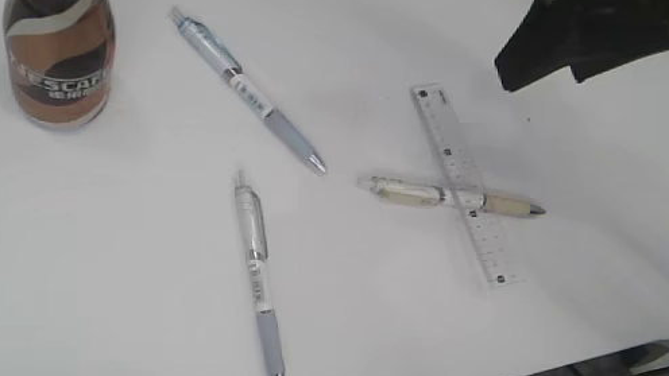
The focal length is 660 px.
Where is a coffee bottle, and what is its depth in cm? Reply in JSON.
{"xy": [58, 22], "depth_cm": 31.3}
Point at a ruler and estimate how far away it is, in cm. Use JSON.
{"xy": [440, 119], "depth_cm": 49.2}
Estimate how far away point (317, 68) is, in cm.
47.2
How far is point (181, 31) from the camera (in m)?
0.447
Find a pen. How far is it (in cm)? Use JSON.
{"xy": [193, 31], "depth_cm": 44.5}
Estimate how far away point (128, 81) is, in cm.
43.0
